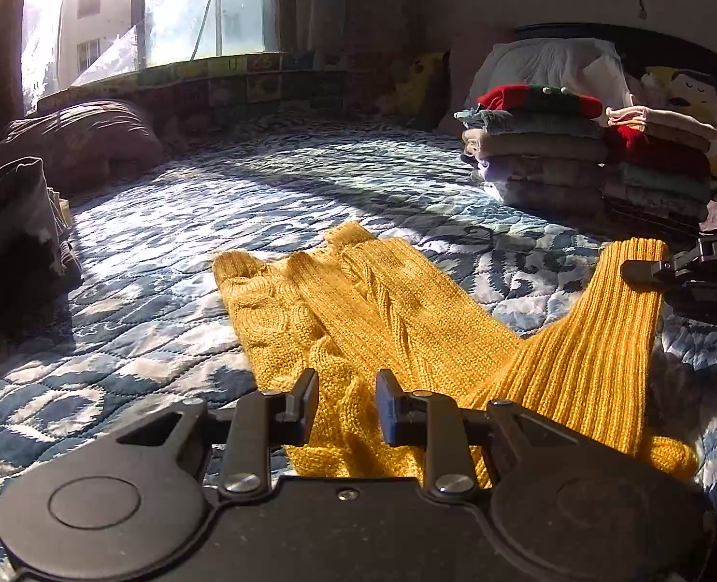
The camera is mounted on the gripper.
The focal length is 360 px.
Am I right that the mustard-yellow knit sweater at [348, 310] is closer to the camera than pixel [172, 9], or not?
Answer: Yes.
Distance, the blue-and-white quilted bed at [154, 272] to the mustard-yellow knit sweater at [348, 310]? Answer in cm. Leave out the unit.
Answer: 22.6
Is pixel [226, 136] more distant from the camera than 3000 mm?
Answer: No.
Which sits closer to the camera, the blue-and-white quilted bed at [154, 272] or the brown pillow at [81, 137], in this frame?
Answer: blue-and-white quilted bed
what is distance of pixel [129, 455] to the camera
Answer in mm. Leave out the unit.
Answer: 59
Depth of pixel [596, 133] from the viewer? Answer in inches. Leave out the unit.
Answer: 18.0
